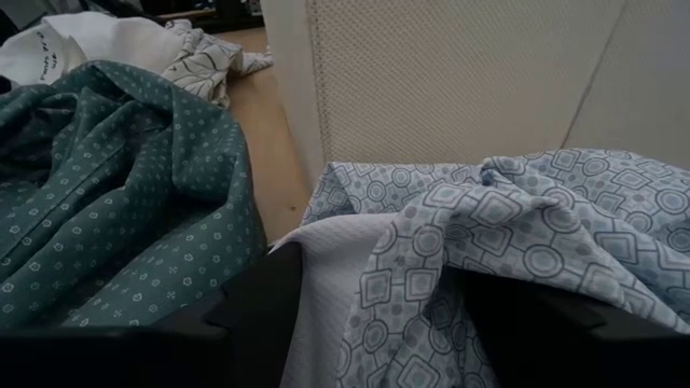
Operator: Is the spot at [24, 94] further away from the camera than the pale blue garment seen at [404, 291]? Return a boolean.
Robot: true
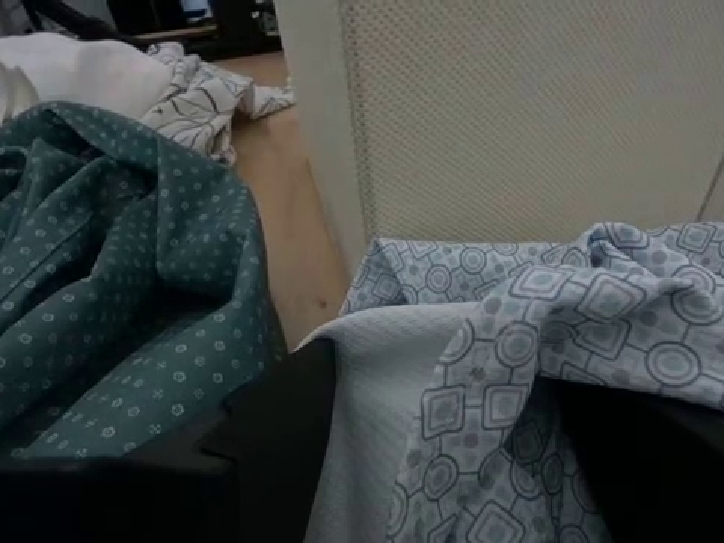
Operator: Is the spot at [510, 456] further away from the camera than the spot at [76, 220]? Return a boolean.
Robot: false
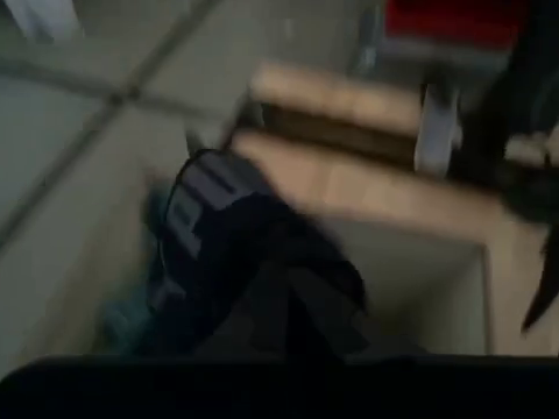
Operator: Is the box seen at [414, 292] further away from the camera than the spot at [506, 89]? Return a boolean.
Robot: false
